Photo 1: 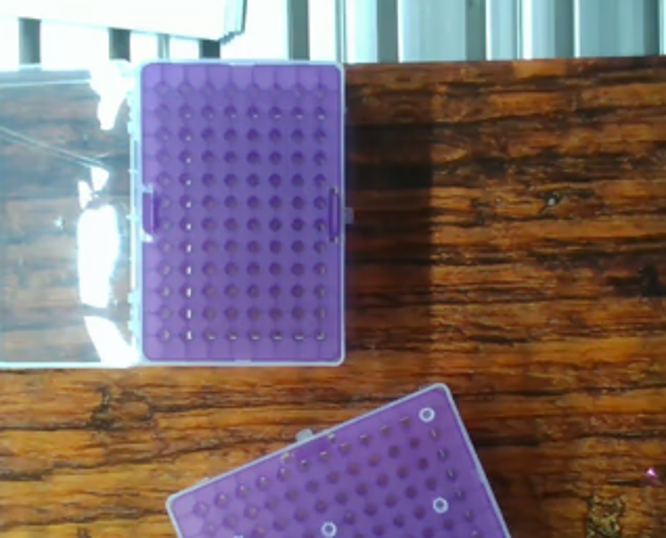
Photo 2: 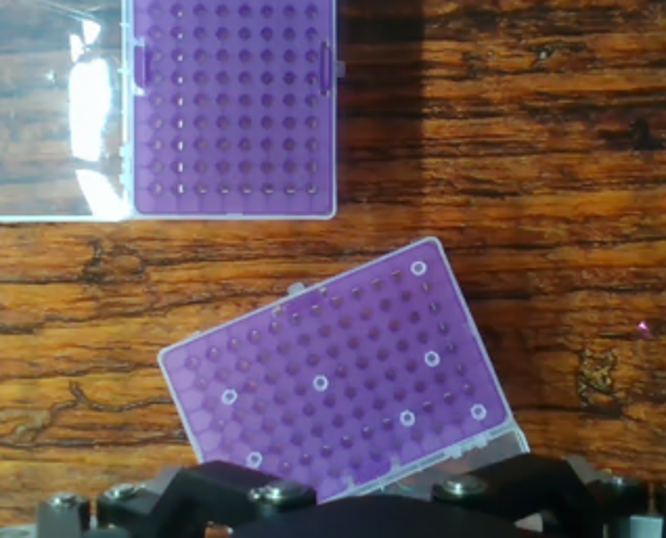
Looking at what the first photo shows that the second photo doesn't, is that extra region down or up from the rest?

Up

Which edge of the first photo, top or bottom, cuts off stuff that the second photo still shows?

Bottom

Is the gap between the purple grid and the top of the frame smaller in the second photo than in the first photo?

Yes

